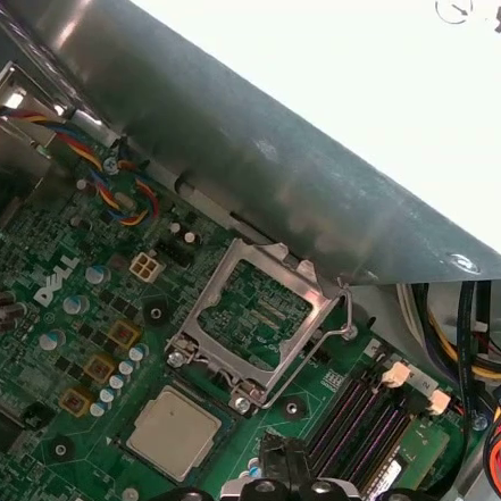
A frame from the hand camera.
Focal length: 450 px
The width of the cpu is 3cm.
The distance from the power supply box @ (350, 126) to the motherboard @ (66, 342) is 18cm.
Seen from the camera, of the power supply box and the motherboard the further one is the motherboard.
